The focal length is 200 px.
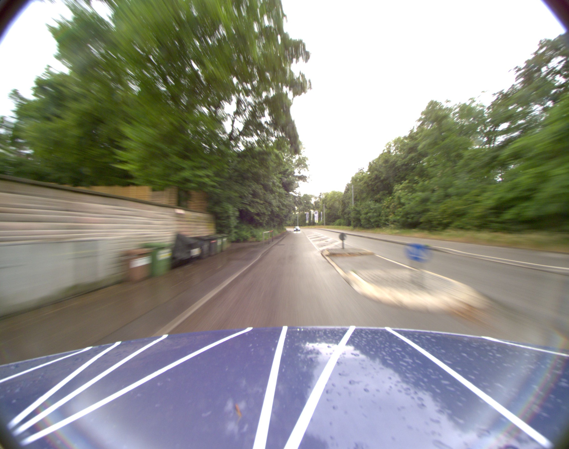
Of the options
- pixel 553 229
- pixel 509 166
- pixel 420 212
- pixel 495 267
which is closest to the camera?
pixel 495 267

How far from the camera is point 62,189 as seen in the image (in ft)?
63.4

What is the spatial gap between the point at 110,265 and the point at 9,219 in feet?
7.12

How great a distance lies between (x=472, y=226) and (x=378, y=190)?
1747 centimetres

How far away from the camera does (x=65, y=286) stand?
4.22 m

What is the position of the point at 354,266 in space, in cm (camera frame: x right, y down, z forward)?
(276, 160, 795)

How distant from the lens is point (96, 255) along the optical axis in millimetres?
4835

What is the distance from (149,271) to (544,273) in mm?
11898

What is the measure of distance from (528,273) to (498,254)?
11.4ft

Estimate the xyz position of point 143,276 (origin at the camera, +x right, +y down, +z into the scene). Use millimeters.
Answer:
(-4118, 1441, 5766)

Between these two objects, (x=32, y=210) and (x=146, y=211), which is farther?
(x=146, y=211)

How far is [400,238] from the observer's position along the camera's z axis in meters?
19.6

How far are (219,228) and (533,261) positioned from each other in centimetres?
1475

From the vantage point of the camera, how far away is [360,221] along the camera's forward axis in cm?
3629

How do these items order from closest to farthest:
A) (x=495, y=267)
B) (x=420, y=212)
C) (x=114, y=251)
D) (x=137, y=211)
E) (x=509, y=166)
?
(x=114, y=251)
(x=137, y=211)
(x=495, y=267)
(x=509, y=166)
(x=420, y=212)

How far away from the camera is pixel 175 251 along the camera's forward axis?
7.14m

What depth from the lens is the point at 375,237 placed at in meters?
22.3

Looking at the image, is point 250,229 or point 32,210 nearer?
point 32,210

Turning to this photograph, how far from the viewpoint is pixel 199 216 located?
33.3ft

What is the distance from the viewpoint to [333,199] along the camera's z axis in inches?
2952

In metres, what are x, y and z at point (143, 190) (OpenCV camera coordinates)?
(-10.52, -2.65, 14.77)

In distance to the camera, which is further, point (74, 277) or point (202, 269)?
point (202, 269)

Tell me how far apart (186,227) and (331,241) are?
14.6 metres
